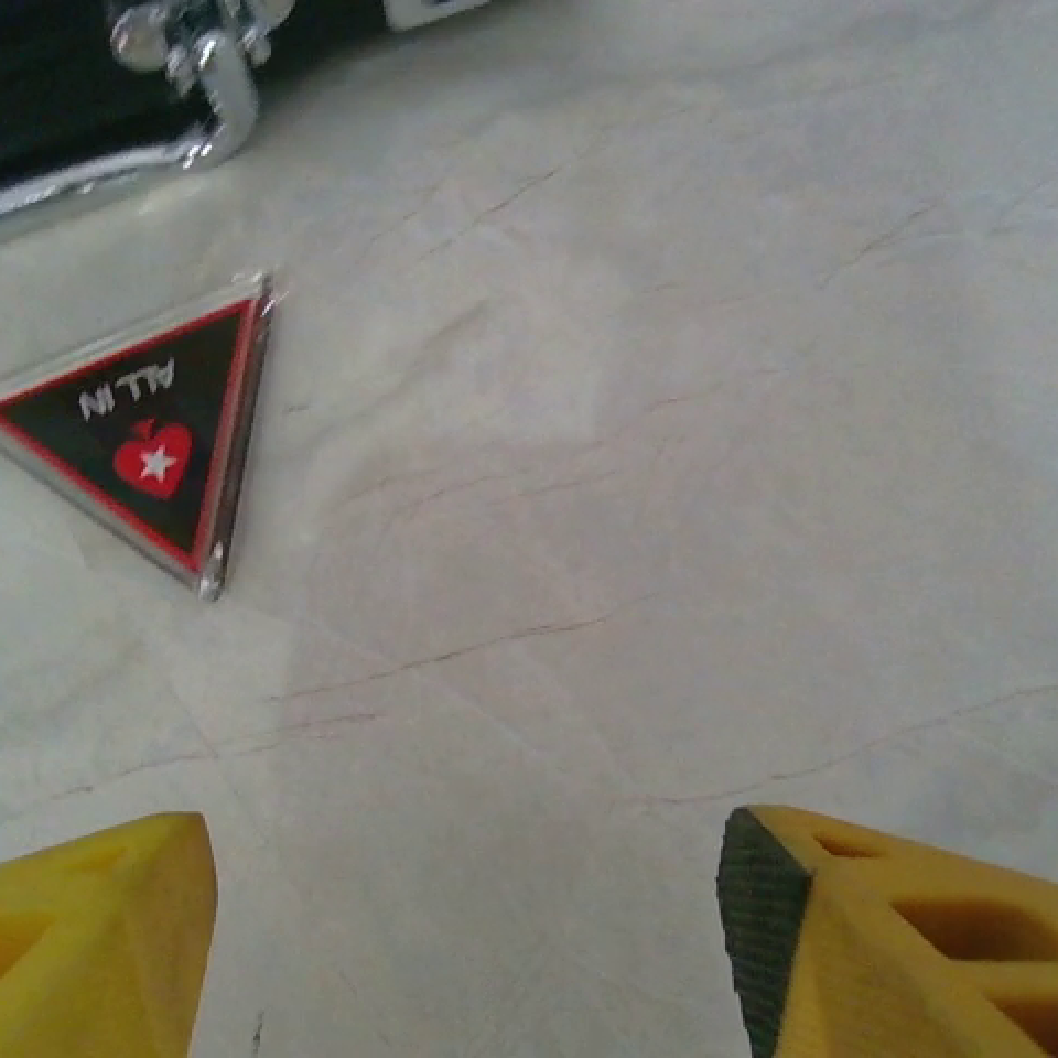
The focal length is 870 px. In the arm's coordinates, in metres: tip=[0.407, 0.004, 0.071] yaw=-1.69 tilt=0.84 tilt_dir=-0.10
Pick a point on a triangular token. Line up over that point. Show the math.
Triangular token: pixel (135, 441)
Where the gripper would land: (475, 866)
Gap right in the picture ≈ -0.065 m
Gap up in the picture ≈ 0.077 m
Picture right, in the arm's axes = (cos(yaw), sin(yaw)) = (cos(-1.69), sin(-1.69)) = (-0.119, -0.993)
Picture up, in the arm's axes = (-sin(yaw), cos(yaw)) = (0.993, -0.119)
Move = gap right × picture right + gap up × picture up = -0.065 × (-0.119, -0.993) + 0.077 × (0.993, -0.119) = (0.084, 0.055) m
Goal = tip + move = (0.407, 0.004) + (0.084, 0.055) = (0.491, 0.059) m
Distance to move = √(0.084² + 0.055²) = 0.100 m
Already lined up (within 0.02 m)? 0.100 ≥ 0.02, so no
